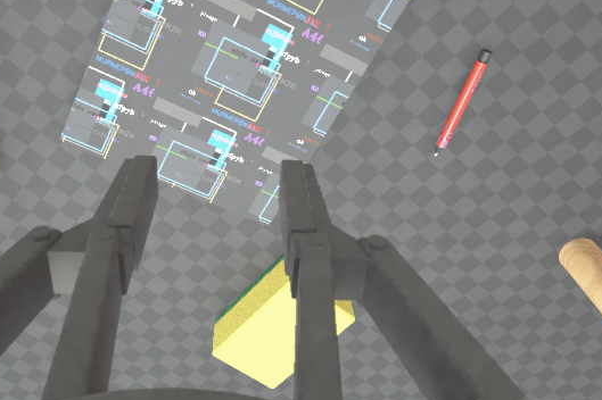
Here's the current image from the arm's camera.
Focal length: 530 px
### Gripper needs to face the book. What's the shift across and up/down?
right 10 mm, then up 3 mm

### Say the depth of the pen.
~374 mm

### how much do we translate the arm in the plane perpendicular to the gripper's axis to target the sponge at pixel column 265, row 327
right 22 mm, then down 237 mm

